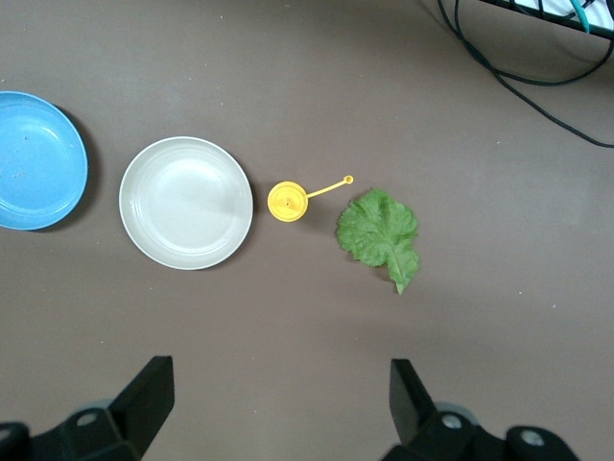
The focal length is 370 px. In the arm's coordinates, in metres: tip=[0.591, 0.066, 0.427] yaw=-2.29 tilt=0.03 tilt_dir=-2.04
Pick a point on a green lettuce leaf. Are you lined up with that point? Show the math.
Green lettuce leaf: at (378, 226)
Where the gripper would land: (292, 240)
Offset right in the image ≈ 0.133 m
Offset up in the image ≈ 0.022 m
Image right, in the arm's axes = (cos(yaw), sin(yaw)) = (cos(-2.29), sin(-2.29)) = (-0.659, -0.752)
Image up, in the arm's axes = (-sin(yaw), cos(yaw)) = (0.752, -0.659)
Move = offset right × image right + offset up × image up = 0.133 × (-0.659, -0.752) + 0.022 × (0.752, -0.659) = (-0.071, -0.115) m
Goal = tip + move = (0.591, 0.066) + (-0.071, -0.115) = (0.520, -0.049) m
Length of the move = √((-0.071)² + (-0.115)²) = 0.135 m
Lined up (within 0.02 m)? 0.135 ≥ 0.02, so no
